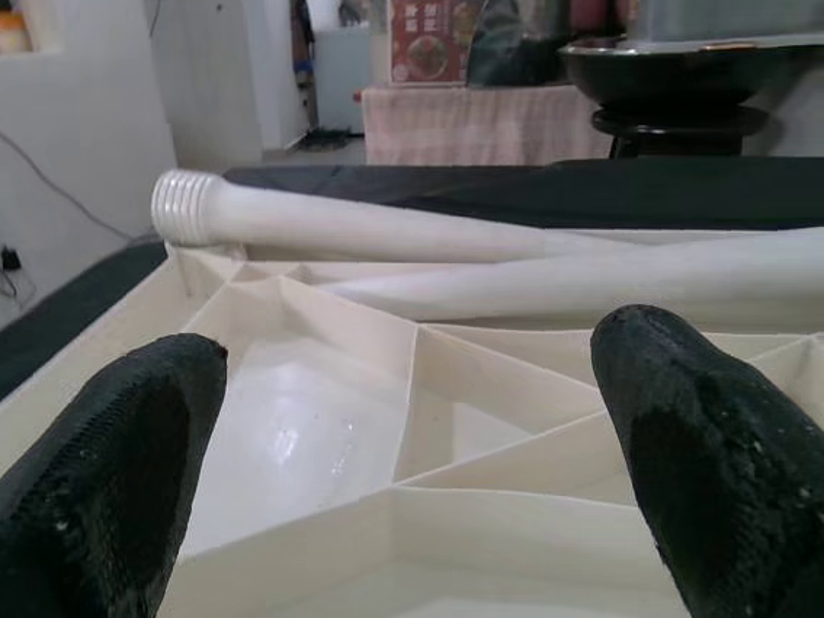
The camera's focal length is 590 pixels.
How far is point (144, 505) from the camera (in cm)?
7.2
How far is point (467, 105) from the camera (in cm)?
114.9
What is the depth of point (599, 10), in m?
1.082
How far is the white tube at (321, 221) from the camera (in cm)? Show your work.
Real size: about 22.6 cm
Edges: (153, 205), (600, 250)
Size in pixels = sqrt((600 - 153)^2 + (250 - 205)^2) = 449 px
Depth = focal length * real size / size in pixels = 590 * 22.6 / 449 = 29.7 cm
